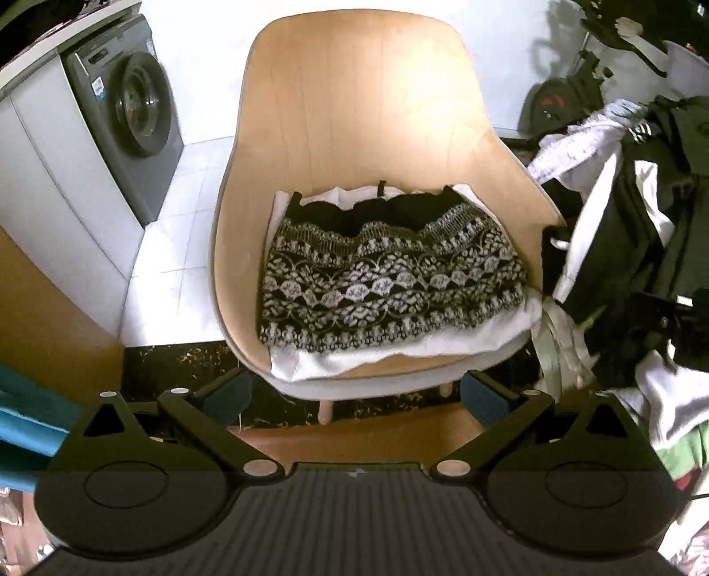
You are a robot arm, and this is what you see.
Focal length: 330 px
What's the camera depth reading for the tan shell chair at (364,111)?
538 millimeters
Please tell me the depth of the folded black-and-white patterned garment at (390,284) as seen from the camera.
476 millimeters
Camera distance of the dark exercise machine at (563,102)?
1251 millimeters
